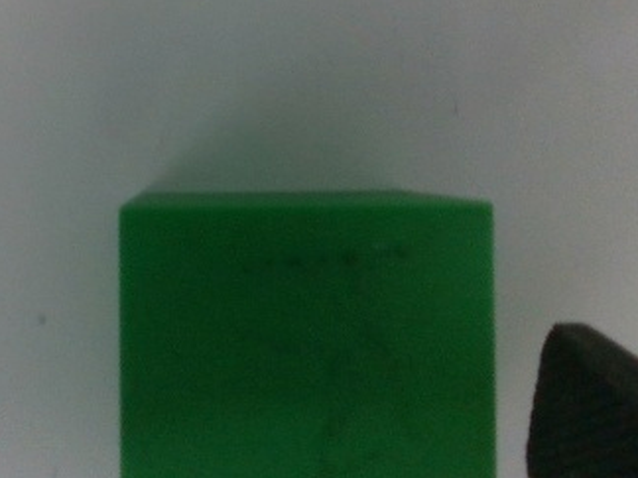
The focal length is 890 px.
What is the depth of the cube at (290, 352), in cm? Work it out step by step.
Physical size: about 5.0 cm
Endpoints: (121, 352), (495, 352)
Apparent size = 495 - 121 = 374 px
Distance from the camera = focal length * physical size / apparent size = 890 * 5.0 / 374 = 11.9 cm
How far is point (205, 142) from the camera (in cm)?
16.8
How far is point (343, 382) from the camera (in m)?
0.118
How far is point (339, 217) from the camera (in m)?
0.119
